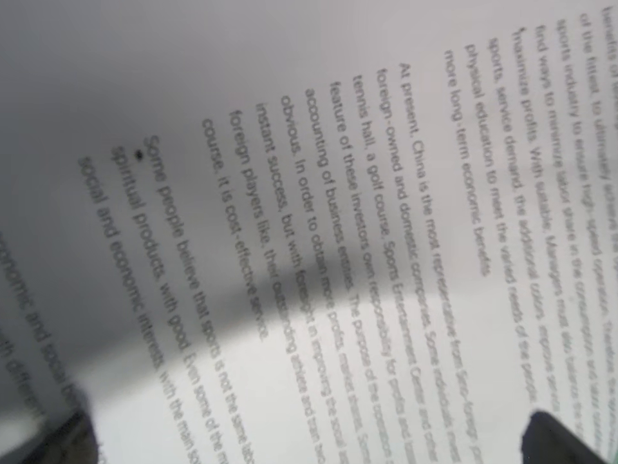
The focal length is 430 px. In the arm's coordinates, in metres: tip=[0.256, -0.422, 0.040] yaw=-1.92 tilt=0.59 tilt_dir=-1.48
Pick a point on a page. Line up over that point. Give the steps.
Page: pixel (291, 139)
Going straight down, the gripper lands at: (262, 387)
Gap right in the image ≈ 0.007 m
Gap up in the image ≈ 0.059 m
Image right, in the arm's axes = (cos(yaw), sin(yaw)) = (cos(-1.92), sin(-1.92)) = (-0.342, -0.940)
Image up, in the arm's axes = (-sin(yaw), cos(yaw)) = (0.940, -0.342)
Move = gap right × image right + gap up × image up = 0.007 × (-0.342, -0.940) + 0.059 × (0.940, -0.342) = (0.053, -0.027) m
New position = tip + move = (0.256, -0.422) + (0.053, -0.027) = (0.309, -0.449) m
Length of the move = √(0.053² + (-0.027)²) = 0.059 m
Lined up before the move (within 0.02 m)? 0.059 ≥ 0.02, so no
